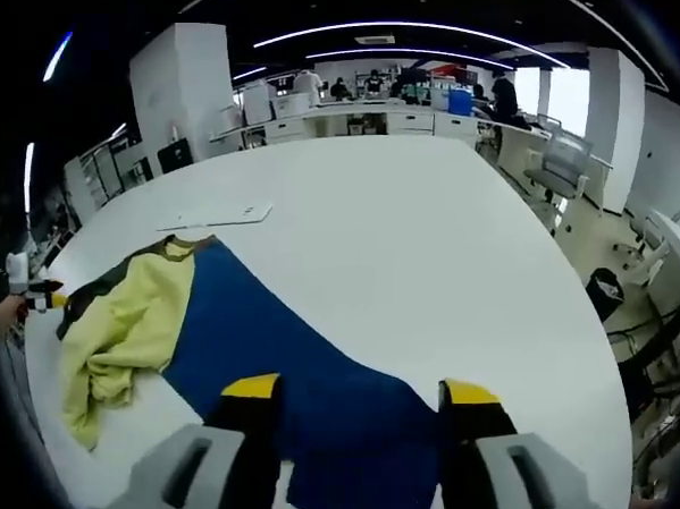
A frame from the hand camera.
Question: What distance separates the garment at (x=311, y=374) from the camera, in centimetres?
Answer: 15.9 centimetres

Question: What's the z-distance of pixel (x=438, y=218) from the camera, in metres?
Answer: 0.311 metres

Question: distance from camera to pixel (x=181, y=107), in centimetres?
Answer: 186.0 centimetres

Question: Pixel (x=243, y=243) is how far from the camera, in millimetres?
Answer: 322 millimetres

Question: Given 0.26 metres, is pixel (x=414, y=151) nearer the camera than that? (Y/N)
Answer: N

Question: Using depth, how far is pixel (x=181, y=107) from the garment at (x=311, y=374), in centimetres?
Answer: 302.5 centimetres

